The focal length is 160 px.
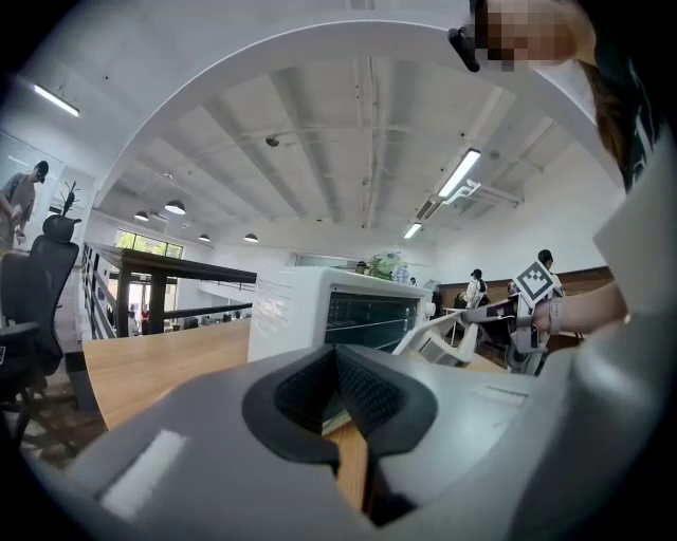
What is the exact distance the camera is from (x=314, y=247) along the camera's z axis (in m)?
5.996

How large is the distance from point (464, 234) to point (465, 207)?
0.941 m

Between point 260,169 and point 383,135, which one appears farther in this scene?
point 260,169

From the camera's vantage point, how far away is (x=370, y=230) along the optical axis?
5.890 metres

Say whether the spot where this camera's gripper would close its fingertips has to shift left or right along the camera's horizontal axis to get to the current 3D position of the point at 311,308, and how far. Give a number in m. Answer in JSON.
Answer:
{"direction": "left", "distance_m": 0.032}

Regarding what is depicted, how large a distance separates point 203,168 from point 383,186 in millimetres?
4731

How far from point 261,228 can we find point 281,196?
2.217 meters

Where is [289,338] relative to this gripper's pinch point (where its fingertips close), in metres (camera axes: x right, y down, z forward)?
(-0.066, 0.039, 0.083)

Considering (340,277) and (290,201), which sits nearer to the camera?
(340,277)

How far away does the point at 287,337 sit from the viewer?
0.644 ft

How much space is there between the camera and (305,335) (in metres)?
0.168

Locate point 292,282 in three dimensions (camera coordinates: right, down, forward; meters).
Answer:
(-0.055, 0.020, 0.206)

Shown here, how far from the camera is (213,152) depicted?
2.749 meters

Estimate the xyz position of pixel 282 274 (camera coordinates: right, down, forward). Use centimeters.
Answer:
(-7.7, 1.0, 23.5)

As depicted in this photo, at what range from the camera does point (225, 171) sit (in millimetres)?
3557

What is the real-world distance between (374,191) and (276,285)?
4033 millimetres

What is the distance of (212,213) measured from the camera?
18.431ft

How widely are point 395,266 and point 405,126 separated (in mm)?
2872

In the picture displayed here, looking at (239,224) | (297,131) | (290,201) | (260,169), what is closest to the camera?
(297,131)

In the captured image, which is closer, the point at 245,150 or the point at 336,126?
the point at 336,126

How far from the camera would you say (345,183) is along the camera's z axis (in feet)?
12.659

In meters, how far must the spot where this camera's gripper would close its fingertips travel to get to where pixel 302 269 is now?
0.112

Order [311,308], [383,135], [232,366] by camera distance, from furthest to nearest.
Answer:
1. [383,135]
2. [232,366]
3. [311,308]

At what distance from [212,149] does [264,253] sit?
4.070 meters

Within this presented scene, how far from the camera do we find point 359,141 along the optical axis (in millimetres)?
2452

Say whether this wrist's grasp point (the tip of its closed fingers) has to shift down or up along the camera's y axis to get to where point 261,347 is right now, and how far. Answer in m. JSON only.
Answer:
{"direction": "down", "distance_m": 0.096}

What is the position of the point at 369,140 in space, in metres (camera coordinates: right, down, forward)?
(0.591, -2.112, 2.181)
